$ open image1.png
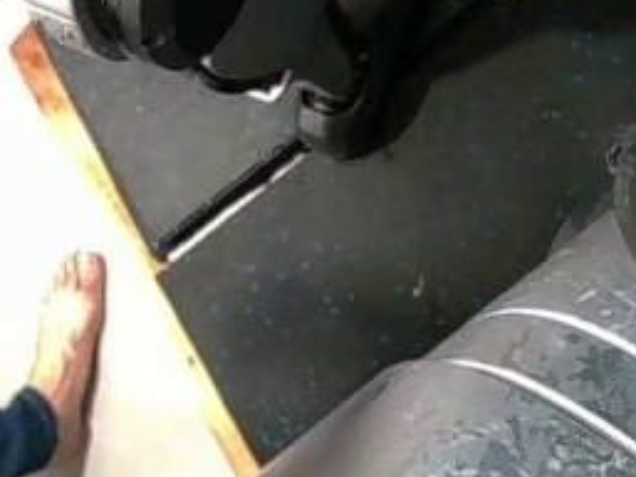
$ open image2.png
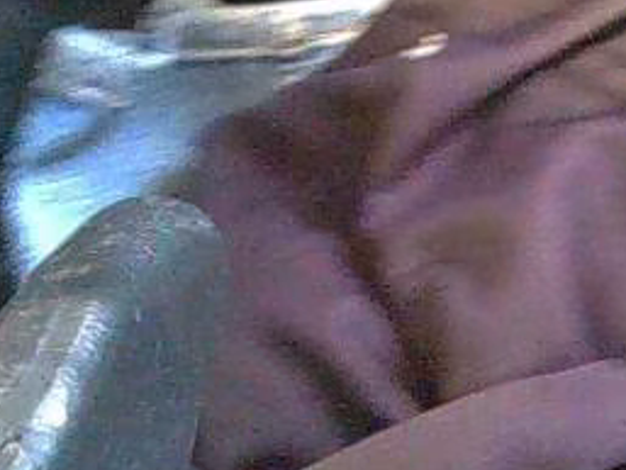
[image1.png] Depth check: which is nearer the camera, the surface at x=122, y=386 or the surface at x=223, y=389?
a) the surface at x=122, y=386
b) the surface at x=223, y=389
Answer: b) the surface at x=223, y=389
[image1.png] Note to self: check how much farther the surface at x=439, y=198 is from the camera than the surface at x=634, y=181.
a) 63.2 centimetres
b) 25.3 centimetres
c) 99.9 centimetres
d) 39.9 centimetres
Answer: a) 63.2 centimetres
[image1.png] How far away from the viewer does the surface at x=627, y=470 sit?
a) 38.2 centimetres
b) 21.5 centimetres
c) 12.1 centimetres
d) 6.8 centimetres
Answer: c) 12.1 centimetres
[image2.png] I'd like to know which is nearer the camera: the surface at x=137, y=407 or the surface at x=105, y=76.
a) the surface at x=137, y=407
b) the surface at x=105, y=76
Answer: a) the surface at x=137, y=407
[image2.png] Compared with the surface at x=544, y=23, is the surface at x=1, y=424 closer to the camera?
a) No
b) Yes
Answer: b) Yes
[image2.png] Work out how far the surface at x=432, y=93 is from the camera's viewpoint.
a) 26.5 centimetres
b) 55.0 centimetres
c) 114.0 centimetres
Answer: a) 26.5 centimetres
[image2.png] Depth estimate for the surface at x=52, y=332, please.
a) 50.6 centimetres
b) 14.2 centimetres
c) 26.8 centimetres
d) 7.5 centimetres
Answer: d) 7.5 centimetres
